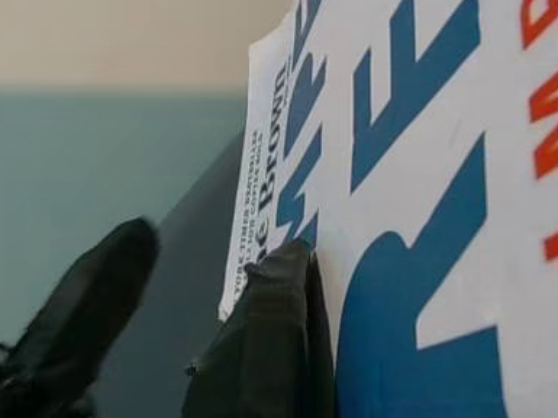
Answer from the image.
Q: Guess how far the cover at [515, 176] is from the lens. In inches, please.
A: 2.4in.
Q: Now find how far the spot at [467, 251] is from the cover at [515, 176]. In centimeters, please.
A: Around 1.0cm, point to point.
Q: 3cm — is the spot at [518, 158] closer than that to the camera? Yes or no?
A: No.
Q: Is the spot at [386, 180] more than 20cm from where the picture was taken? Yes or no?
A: No.
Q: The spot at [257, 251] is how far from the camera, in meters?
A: 0.153m or so.
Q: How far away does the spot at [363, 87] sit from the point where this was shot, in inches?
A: About 4.2in.
